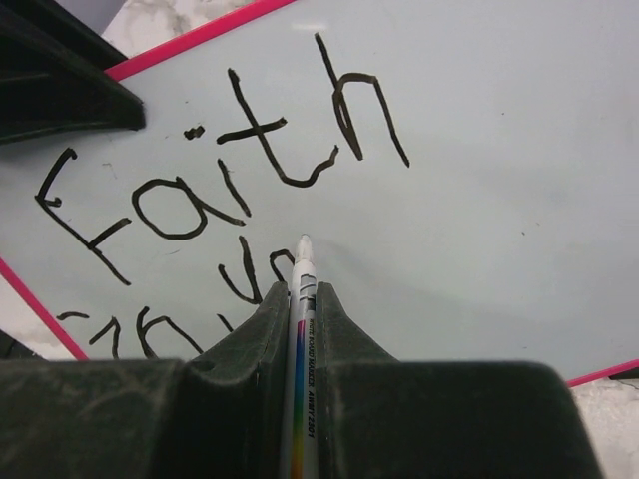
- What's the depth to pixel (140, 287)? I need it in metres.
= 0.21
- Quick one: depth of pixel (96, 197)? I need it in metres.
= 0.19
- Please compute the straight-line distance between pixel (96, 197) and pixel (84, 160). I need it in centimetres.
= 2
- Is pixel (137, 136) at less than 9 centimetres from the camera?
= No.
